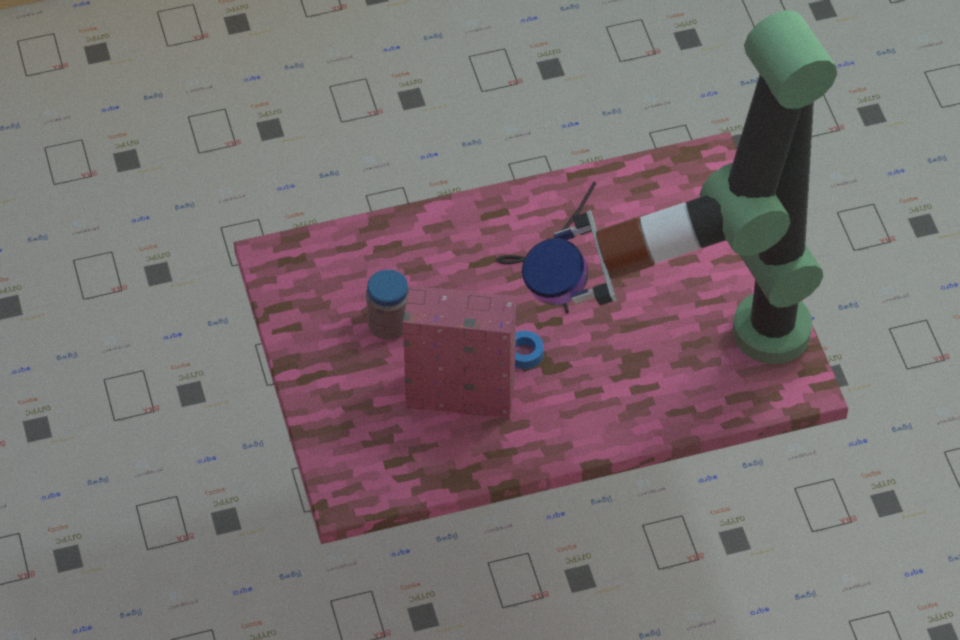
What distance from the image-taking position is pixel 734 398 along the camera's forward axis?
432.0cm

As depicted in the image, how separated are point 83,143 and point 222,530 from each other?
2.926ft

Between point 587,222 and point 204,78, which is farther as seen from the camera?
point 204,78

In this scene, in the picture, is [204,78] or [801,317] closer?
[801,317]

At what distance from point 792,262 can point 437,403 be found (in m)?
0.539

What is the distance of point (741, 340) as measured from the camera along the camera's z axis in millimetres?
4346

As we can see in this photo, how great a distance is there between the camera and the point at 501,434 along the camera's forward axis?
4.285 metres

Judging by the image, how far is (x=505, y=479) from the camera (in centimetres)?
424.0

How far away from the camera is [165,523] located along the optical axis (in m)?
5.116

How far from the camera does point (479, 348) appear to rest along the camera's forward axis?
13.686 feet

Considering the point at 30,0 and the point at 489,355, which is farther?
the point at 30,0

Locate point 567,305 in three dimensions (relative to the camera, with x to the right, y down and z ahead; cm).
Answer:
(12.7, -2.1, 441.1)

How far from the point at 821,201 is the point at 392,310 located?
142.8 cm

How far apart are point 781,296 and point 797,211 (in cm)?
16.8

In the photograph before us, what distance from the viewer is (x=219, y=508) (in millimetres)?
5134

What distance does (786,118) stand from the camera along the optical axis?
3890 millimetres

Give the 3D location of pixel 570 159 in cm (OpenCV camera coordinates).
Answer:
(16.6, -29.5, 557.9)
